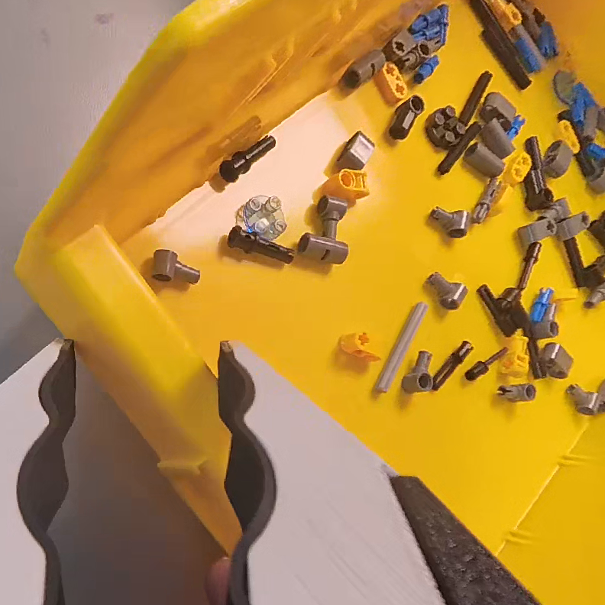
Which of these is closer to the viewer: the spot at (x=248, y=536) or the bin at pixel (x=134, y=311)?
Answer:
Looks like the spot at (x=248, y=536).
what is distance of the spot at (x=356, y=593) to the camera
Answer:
Close to 7.4 centimetres.
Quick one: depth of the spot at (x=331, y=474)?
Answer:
Somewhere near 9.5 centimetres.
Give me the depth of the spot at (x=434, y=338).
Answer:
Roughly 25.7 centimetres.
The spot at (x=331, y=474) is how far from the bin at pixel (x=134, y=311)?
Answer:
My estimate is 6.1 centimetres.
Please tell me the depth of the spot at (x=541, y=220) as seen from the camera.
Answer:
The depth is 29.9 centimetres.
